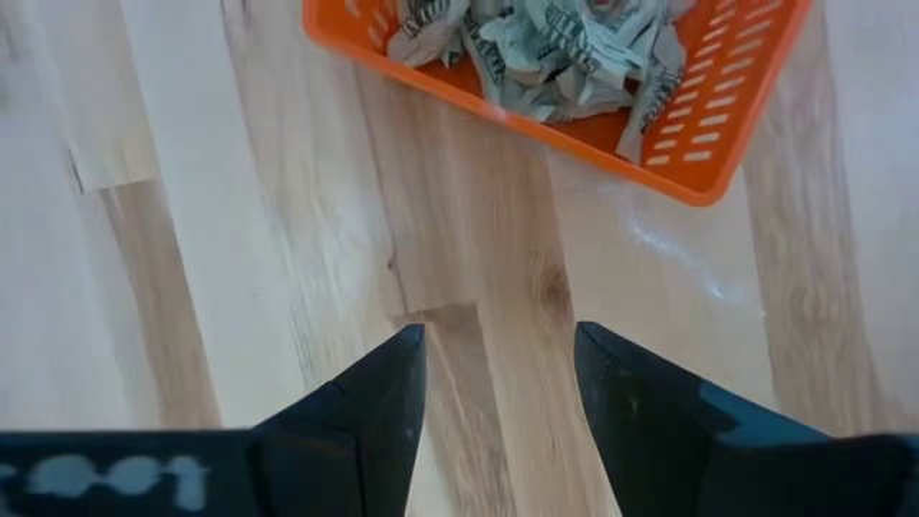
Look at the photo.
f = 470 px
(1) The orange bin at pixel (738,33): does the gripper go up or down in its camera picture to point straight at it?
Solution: up
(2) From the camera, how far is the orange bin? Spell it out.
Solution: eighteen centimetres
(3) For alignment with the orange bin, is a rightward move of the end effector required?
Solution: yes
